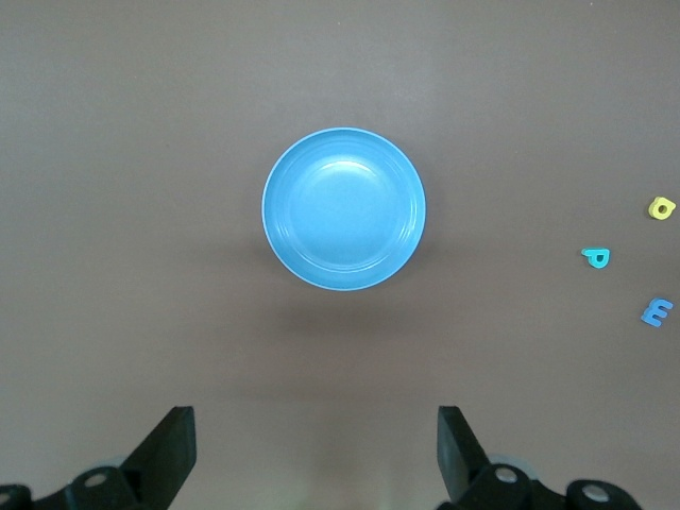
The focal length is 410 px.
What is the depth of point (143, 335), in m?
0.568
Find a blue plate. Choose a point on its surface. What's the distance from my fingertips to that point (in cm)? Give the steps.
Where the fingertips would meet: pixel (317, 415), depth ≈ 16.4 cm
Blue plate: pixel (343, 199), depth ≈ 51.4 cm
Ahead = object depth − fingertip depth = 51.4 − 16.4 = 35.0 cm
Right of the fingertips ≈ 1.1 cm
Down from the fingertips ≈ -13.8 cm
Straight-line distance = √(ahead² + right² + down²) = √(35.0² + 1.1² + (-13.8)²) = 37.6 cm
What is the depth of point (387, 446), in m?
0.601
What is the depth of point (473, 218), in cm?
52.2
